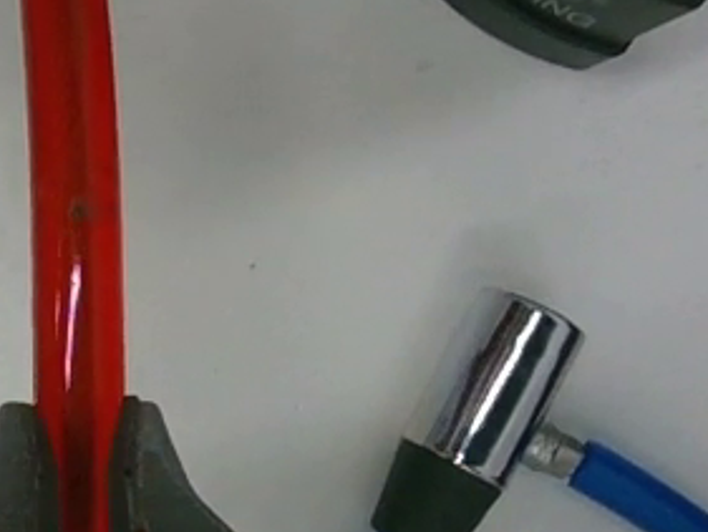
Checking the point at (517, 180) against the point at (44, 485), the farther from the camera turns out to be the point at (517, 180).
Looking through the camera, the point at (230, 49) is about 25.4 cm away.
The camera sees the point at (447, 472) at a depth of 24.3 cm.
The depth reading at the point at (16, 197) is 23.9 cm.
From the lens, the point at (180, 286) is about 24.9 cm away.
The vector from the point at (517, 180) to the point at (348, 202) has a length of 4.1 cm.
